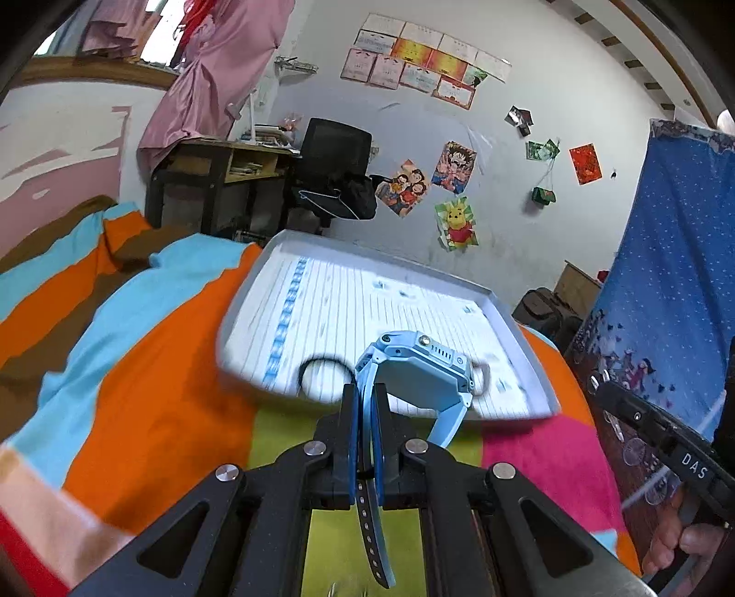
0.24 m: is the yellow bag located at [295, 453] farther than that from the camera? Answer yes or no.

no yellow bag in view

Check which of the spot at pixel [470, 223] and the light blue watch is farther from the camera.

the spot at pixel [470, 223]

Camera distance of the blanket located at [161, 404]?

about 0.2 m

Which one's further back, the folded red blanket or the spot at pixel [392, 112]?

no folded red blanket in view

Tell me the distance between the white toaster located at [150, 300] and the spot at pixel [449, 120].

no white toaster visible

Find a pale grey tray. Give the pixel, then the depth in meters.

[517, 341], 0.3 m

